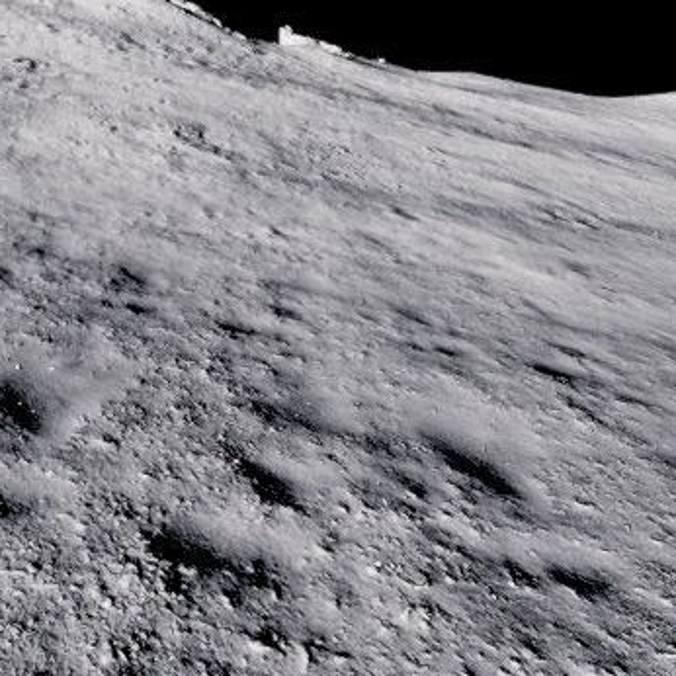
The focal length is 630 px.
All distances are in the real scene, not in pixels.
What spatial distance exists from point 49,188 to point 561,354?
34.9 feet

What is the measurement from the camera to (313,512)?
480cm

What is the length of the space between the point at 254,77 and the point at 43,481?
32.3m

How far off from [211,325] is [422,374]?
2702 millimetres

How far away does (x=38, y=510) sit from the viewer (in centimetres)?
420

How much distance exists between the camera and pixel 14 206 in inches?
453

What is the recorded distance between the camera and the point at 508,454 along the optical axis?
6.20 m

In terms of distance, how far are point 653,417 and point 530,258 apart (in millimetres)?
6791

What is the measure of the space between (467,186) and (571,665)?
57.4ft

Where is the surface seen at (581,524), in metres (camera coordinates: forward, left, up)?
(5.33, -1.95, -1.52)

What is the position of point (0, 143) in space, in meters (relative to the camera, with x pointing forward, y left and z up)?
(15.74, 8.96, 5.16)

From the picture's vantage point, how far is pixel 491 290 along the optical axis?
11.5 metres

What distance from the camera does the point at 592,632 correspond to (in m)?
4.23

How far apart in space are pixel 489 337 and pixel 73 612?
277 inches

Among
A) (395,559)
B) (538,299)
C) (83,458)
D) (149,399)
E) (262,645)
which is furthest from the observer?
(538,299)

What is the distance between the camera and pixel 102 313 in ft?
25.0

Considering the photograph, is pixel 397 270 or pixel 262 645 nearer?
pixel 262 645

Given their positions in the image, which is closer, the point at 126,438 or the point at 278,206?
the point at 126,438

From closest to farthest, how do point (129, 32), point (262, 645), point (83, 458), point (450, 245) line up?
point (262, 645) → point (83, 458) → point (450, 245) → point (129, 32)

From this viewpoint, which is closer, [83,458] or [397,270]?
[83,458]

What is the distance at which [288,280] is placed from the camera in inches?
400

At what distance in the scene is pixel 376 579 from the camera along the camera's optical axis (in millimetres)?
4279

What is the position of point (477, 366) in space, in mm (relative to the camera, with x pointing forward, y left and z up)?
(8176, -1733, -360)
